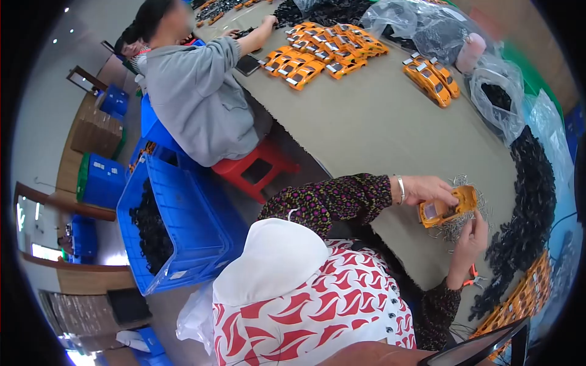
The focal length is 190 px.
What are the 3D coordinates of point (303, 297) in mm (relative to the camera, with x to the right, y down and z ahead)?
(3, 116, 161)

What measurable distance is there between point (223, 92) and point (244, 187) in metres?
0.544

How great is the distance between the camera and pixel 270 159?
3.439 feet

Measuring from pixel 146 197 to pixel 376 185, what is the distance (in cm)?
113.9

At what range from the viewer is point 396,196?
0.312m

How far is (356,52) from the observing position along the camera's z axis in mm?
433

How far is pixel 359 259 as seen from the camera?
0.277 meters

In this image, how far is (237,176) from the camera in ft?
2.927

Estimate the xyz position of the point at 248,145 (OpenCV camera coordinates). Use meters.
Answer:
(-0.199, -0.130, 0.687)

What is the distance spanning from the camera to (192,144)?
605mm

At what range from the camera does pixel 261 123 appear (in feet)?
2.362

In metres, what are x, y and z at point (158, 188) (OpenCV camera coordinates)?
(-0.633, 0.038, 0.666)

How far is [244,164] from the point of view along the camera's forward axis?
86.7cm

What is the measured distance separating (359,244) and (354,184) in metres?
0.191

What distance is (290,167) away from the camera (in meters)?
1.172

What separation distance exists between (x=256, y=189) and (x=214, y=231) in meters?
0.334

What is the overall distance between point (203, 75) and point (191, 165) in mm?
883
